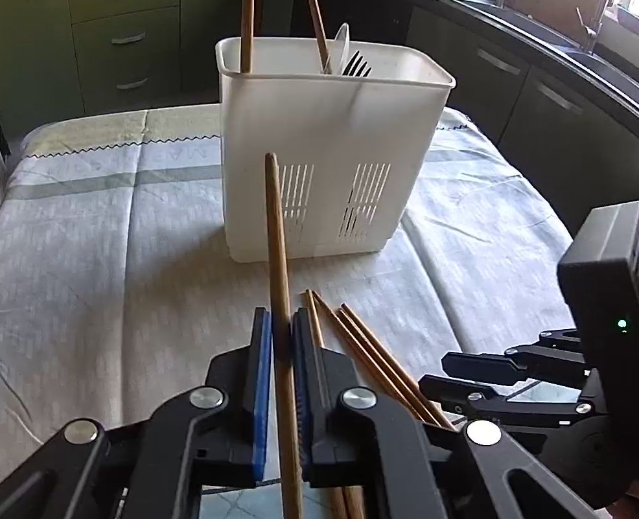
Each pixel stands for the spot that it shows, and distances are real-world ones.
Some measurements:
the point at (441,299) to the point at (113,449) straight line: 28.4 cm
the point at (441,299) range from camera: 31.6 cm
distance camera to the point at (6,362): 21.0 cm
